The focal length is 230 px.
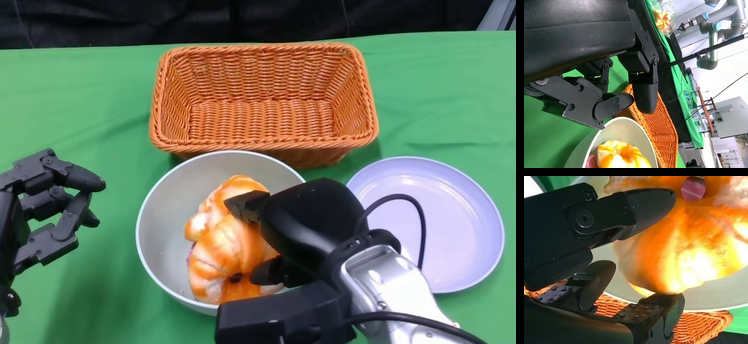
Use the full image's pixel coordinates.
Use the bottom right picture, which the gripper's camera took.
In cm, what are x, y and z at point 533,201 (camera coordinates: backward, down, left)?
(-7.5, -1.9, 3.3)

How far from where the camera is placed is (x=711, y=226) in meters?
0.121

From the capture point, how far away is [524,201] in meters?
0.074

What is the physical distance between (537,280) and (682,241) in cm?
7.6

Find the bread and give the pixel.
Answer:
[711,236]

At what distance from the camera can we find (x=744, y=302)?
0.230 metres

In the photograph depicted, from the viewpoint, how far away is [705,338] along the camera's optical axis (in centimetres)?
37.1

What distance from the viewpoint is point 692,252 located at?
4.75 inches

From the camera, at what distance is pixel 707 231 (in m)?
0.120

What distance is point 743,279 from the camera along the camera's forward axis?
0.773 feet

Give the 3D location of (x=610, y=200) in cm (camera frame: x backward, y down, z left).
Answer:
(-9.1, -2.3, 1.0)

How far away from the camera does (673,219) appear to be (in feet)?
0.402
